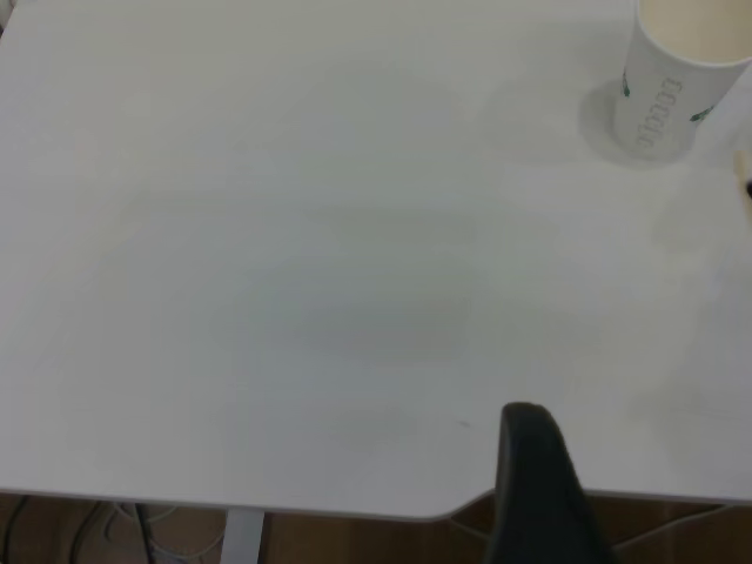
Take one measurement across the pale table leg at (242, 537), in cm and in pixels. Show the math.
Real span ≈ 5.9 cm
Opposite edges: (225, 535), (260, 539)
Span in the image = √((260 − 225)² + (539 − 535)²) = 35 px
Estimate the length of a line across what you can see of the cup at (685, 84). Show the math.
Real span ≈ 6.8 cm
Opposite edges: (623, 72), (725, 92)
Span in the image = √((725 − 623)² + (92 − 72)²) = 104 px
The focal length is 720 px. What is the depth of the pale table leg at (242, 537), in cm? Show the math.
Depth = focal length × real span ÷ span in the image = 720 × 5.9 ÷ 35 = 121.4 cm
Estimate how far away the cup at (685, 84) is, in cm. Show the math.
Depth = focal length × real span ÷ span in the image = 720 × 6.8 ÷ 104 = 47.1 cm
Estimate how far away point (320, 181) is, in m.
0.548
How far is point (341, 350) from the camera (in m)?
0.487
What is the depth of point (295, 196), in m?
0.542
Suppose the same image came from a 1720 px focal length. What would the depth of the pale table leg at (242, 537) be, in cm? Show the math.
Depth = focal length × real span ÷ span in the image = 1720 × 5.9 ÷ 35 = 289.9 cm
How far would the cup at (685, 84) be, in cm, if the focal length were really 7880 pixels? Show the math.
Depth = focal length × real span ÷ span in the image = 7880 × 6.8 ÷ 104 = 515.2 cm
